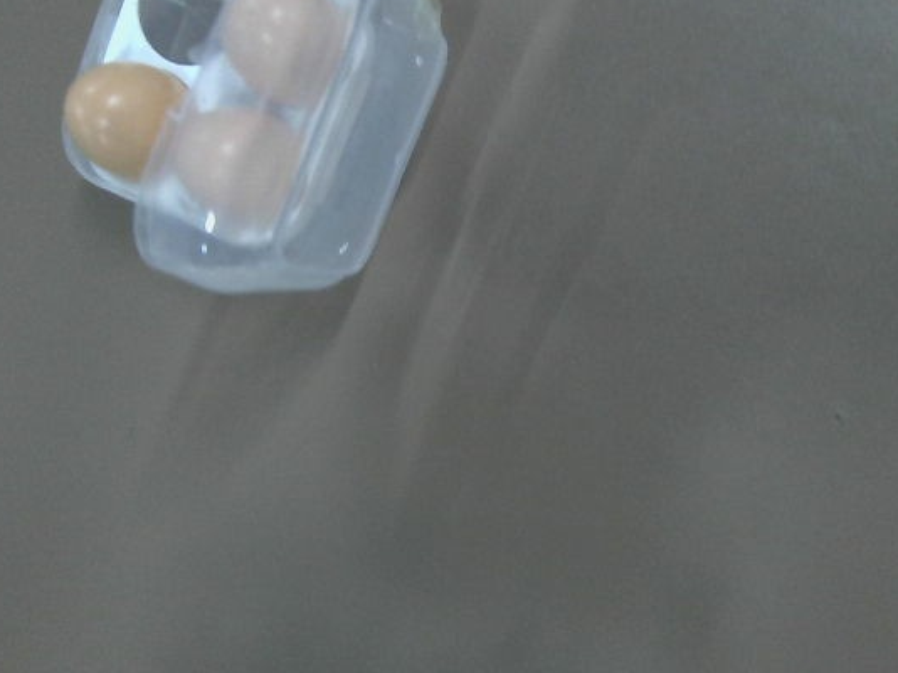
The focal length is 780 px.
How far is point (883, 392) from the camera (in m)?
0.279
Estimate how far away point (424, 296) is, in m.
0.308
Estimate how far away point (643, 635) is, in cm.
29.6
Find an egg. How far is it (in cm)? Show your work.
Location: (120, 103)
Opposite edges: (89, 159), (141, 64)
Size in pixels = √((141 − 89)² + (159 − 64)²) = 108 px
Physical size ≈ 3.9 cm
Depth = focal length × physical size / size in pixels = 780 × 3.9 / 108 = 28.2 cm
